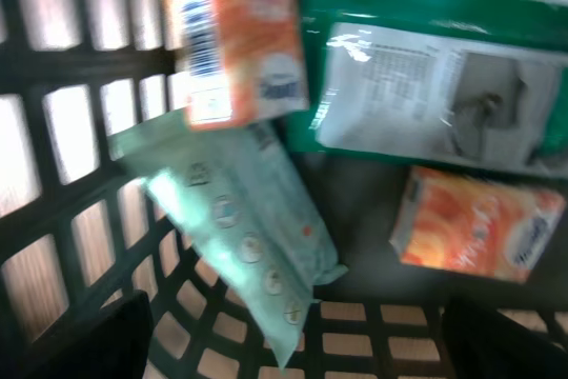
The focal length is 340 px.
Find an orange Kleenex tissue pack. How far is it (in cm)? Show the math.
Location: (475, 225)
Endpoints: (400, 213), (548, 239)
Span in the image = √((548 - 400)² + (239 - 213)²) = 150 px
Real span ≈ 7.7 cm
Distance from the camera = focal length · real span / span in the image = 340 · 7.7 / 150 = 17.5 cm
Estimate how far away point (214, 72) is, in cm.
12.2
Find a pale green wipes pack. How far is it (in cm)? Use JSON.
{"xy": [219, 175], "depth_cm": 14.0}
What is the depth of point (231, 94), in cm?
12.4
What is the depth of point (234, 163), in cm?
14.7
